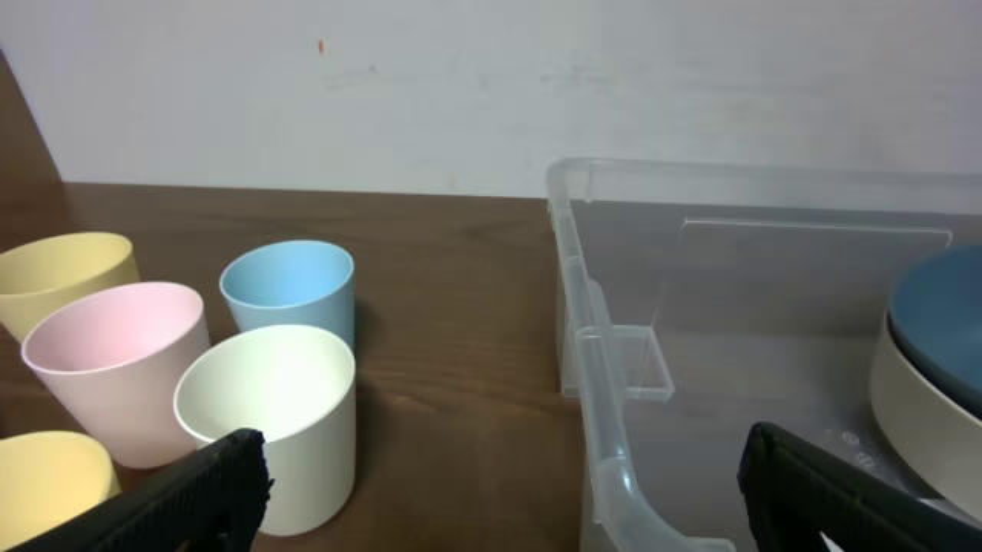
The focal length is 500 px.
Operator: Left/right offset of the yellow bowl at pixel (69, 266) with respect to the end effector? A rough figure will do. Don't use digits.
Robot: Two hundred eighty-two millimetres left
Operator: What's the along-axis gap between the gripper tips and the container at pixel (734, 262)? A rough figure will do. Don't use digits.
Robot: Two hundred fifty-two millimetres
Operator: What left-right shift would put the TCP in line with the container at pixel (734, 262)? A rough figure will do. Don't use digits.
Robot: One hundred seventy-one millimetres right
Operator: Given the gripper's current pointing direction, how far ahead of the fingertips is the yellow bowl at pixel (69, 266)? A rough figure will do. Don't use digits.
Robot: Two hundred twenty-five millimetres
